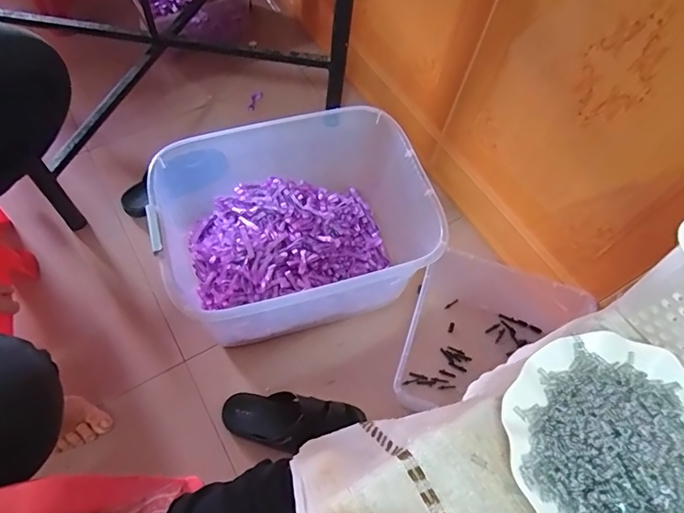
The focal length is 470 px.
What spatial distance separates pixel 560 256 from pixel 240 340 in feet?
2.00

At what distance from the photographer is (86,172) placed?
1.08 meters

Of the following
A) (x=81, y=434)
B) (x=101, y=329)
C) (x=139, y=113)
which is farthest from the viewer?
(x=139, y=113)

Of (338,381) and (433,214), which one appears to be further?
(338,381)

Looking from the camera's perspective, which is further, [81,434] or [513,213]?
[513,213]

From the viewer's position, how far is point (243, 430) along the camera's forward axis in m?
0.82

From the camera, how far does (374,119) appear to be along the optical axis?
89.2 cm

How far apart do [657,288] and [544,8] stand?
500mm

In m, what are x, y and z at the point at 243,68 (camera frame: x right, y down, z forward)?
(-0.264, -0.500, 1.228)

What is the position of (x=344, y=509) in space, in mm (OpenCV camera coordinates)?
(1, 193, 358)

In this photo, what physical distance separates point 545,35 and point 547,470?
0.65m

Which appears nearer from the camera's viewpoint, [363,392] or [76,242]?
[363,392]

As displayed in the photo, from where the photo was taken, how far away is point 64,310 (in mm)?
1028

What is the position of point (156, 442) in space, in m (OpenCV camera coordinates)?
(-0.336, 0.335, 0.820)

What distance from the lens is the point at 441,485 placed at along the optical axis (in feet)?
1.22

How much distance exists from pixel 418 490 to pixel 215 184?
0.85m

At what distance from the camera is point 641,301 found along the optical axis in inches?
16.96

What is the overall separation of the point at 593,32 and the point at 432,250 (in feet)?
1.27

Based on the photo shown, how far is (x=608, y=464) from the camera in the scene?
357 mm

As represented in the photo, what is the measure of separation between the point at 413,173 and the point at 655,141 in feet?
1.19

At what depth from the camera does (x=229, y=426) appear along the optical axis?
0.83 metres

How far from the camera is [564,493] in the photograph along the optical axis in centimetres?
35.9

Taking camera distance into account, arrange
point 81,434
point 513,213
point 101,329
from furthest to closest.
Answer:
point 101,329 > point 513,213 > point 81,434
